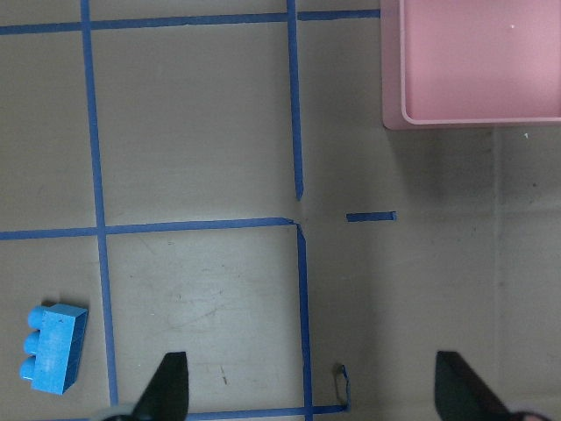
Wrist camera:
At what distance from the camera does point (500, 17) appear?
47.8 cm

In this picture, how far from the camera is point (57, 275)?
49.4 cm

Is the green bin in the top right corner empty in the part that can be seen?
The bin there is pink, not green, and the part in view looks empty.

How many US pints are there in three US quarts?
There are six US pints in three US quarts.

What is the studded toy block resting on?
The block is resting on a flat grey-beige surface marked with lines of tape.

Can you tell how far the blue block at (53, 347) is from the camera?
46.7 cm

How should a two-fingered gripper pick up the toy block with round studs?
It should line up its fingers with the block's long flat sides and close gently across the narrow width.

